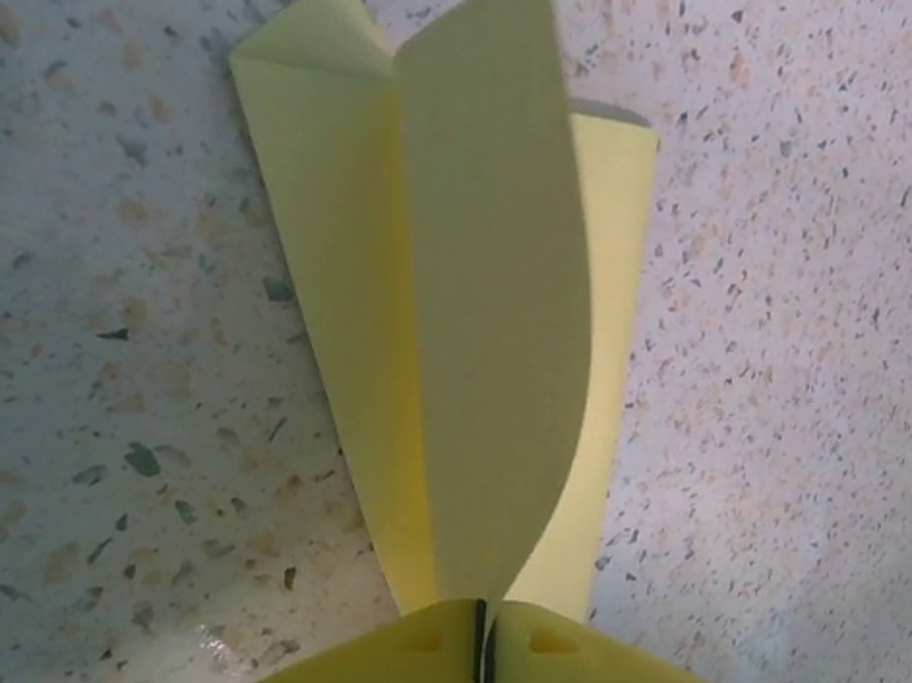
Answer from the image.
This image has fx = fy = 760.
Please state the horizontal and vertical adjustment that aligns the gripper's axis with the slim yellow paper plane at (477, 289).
0.1 cm to the left; 3.9 cm up.

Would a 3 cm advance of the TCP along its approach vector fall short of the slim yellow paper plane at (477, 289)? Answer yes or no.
No.

